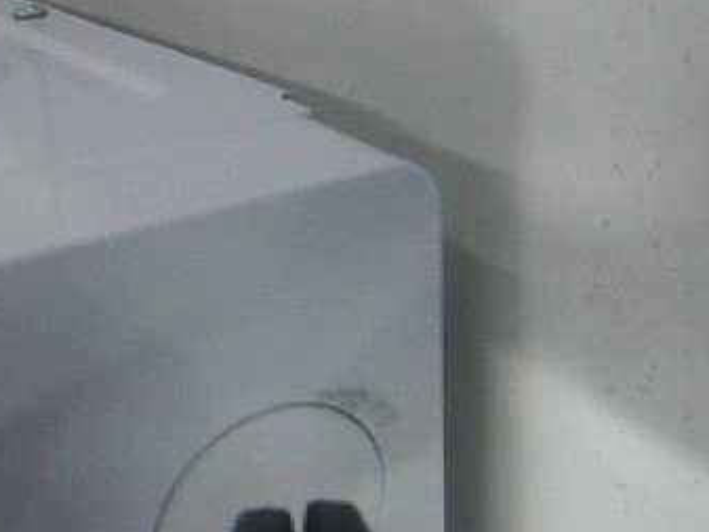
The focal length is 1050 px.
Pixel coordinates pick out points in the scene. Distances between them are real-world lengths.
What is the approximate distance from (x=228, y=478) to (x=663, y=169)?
0.215 feet

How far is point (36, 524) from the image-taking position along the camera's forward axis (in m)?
0.118

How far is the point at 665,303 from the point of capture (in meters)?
0.134

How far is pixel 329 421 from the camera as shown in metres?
0.141

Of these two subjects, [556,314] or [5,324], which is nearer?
[5,324]

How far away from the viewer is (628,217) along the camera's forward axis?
136 mm

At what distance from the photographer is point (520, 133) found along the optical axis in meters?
0.151

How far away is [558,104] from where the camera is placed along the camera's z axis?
0.472 ft

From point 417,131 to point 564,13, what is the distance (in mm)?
37

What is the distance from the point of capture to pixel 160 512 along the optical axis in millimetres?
127

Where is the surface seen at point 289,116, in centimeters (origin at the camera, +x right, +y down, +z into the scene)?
(-1.1, -2.4, 17.2)

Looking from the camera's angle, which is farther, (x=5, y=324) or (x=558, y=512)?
(x=558, y=512)

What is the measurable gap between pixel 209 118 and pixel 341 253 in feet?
0.150

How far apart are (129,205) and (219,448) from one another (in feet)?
0.108

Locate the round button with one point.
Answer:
[232,499]

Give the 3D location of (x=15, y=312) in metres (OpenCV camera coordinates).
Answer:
(-0.037, 0.005, 0.114)

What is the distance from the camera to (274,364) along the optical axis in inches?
5.28
